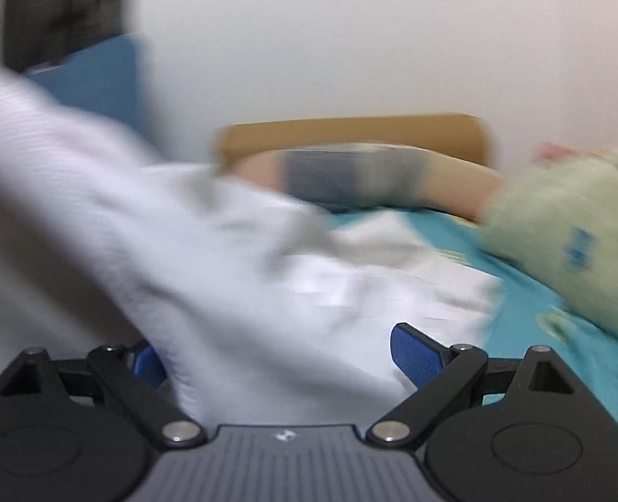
Query: Tell me how far it is between the surface at x=123, y=95 and the surface at x=553, y=291.
(A) 380 centimeters
(B) 112 centimeters
(C) 207 centimeters
Result: (B)
Query: The surface at x=123, y=95 or the surface at x=553, y=291: which one is nearer the camera?
(A) the surface at x=123, y=95
(B) the surface at x=553, y=291
Result: (B)
Query: Quick one: how much further out is the surface at x=551, y=47 than the surface at x=571, y=308?
(A) 35 centimeters
(B) 22 centimeters
(C) 56 centimeters
Result: (C)
Query: Camera-to-surface at x=338, y=66 range?
(A) 153 centimeters
(B) 102 centimeters
Result: (B)
Query: Range to the surface at x=240, y=55?
(A) 50 centimeters
(B) 12 centimeters
(C) 25 centimeters
(D) 102 centimeters
Result: (D)
Query: From the camera, how far is the surface at x=435, y=50?
(A) 97 centimeters
(B) 137 centimeters
Result: (A)
Query: what is distance between the surface at x=240, y=55 and the surface at x=571, y=308
(A) 111 centimeters
(B) 201 centimeters
(C) 61 centimeters
(D) 34 centimeters
Result: (A)
